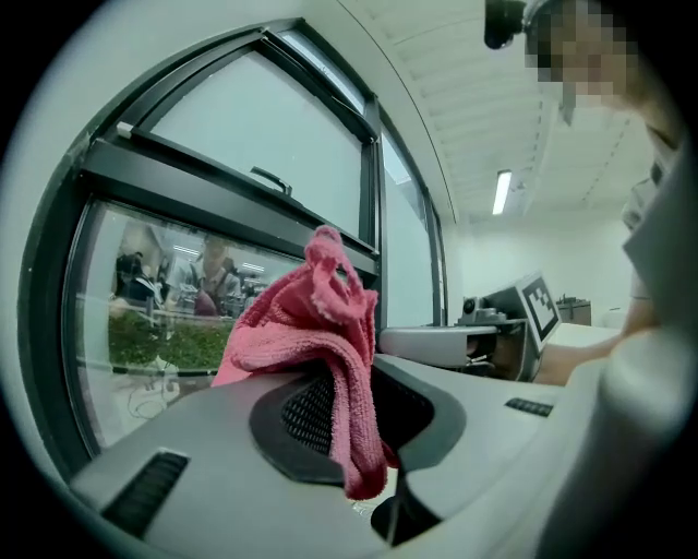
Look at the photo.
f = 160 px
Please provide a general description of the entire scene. A pink cloth is draped over a black mesh-lined opening in a grey surface, seen through a wide-angle lens. Behind it are dark-framed windows, with greenery and reflections visible in the lower pane. A person with a blurred face is at the right, near a black-and-white patterned panel, in a bright room with a white ceiling.
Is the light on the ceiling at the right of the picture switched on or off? The ceiling light is switched on.
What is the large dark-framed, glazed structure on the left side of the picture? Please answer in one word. Window
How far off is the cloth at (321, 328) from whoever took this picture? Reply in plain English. Seen from the camera, the cloth at (321, 328) lies at a depth of 8.8 centimetres.
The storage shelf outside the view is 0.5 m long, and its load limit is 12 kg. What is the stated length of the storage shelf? The stated length of the storage shelf is 0.5 m.
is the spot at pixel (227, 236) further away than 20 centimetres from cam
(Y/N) Y
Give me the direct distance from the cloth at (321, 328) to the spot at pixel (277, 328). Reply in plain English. A string stretched from the cloth at (321, 328) to the spot at pixel (277, 328) would measure 2.5 centimetres.
